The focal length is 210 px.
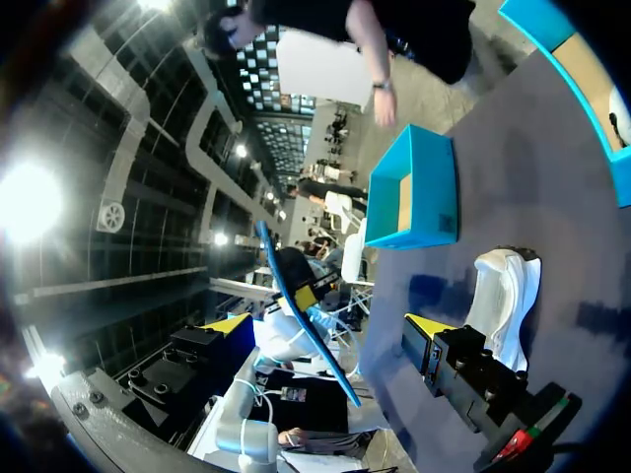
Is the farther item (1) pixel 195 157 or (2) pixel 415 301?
(1) pixel 195 157

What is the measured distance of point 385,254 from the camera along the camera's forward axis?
0.912 meters

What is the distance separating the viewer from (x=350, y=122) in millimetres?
6468

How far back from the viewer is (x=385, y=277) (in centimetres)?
87.8

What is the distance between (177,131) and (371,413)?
608.5cm

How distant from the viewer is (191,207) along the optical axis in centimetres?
507.2

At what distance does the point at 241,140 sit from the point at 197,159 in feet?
7.437

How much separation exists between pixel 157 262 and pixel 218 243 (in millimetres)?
2511

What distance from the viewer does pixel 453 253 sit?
451 millimetres

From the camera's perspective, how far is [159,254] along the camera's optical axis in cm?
411.3

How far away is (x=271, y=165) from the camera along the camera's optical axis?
7947mm

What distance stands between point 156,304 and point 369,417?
5.780 metres

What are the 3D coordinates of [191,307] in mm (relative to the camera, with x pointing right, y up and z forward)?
(-4431, -2116, 5379)

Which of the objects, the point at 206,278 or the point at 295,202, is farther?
the point at 295,202

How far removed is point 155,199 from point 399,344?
5.559 meters

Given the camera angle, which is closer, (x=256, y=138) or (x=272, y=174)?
(x=256, y=138)

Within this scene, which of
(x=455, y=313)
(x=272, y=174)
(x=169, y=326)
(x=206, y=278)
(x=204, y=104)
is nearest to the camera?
(x=455, y=313)

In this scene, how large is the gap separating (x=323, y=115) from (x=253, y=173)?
3534 mm

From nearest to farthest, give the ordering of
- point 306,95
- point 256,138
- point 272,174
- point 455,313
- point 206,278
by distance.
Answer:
point 455,313, point 306,95, point 206,278, point 256,138, point 272,174

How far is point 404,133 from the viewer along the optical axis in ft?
1.617

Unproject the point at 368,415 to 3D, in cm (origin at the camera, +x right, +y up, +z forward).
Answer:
(19.1, -85.2, 74.4)

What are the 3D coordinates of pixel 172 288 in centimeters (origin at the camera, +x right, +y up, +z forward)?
(-455.8, -133.2, 464.3)

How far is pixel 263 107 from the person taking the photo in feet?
20.070
